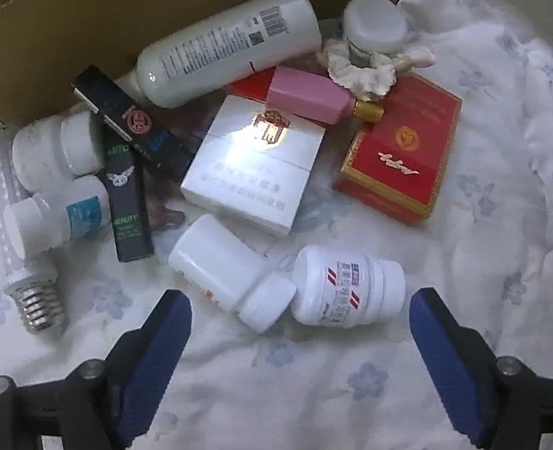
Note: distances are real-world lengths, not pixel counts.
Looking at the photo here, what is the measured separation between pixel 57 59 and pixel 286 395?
0.20 meters

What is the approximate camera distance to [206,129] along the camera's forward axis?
19.0cm

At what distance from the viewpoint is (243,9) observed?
5.95 inches

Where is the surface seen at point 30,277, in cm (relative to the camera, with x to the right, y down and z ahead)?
(-12.0, 2.8, 14.5)

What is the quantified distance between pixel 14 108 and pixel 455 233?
27.1cm

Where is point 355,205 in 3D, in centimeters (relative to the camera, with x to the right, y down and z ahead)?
(4.3, -1.0, 19.5)

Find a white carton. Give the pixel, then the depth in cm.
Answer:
(255,166), 17.3 cm

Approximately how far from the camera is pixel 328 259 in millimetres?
159

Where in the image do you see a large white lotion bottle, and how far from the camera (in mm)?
(229, 46), 154 mm

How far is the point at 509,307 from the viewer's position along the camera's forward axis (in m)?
0.19

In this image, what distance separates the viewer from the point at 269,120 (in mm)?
179

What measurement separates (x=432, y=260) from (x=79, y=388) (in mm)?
184

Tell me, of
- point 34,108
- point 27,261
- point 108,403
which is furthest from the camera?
point 34,108

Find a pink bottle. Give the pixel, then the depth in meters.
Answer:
[314, 96], 0.171 meters

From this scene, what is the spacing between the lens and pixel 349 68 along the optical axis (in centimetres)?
17.0

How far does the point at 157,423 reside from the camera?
0.16 meters

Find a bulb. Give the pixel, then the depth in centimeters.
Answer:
(38,300), 14.8 centimeters

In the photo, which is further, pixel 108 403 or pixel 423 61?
pixel 423 61

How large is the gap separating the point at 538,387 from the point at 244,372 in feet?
0.46

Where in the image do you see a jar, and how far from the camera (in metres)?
[375,26], 0.169 metres

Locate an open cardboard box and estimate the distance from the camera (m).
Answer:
(159,20), 0.150 m

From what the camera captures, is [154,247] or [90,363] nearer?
[90,363]

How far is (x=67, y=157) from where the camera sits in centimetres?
15.4
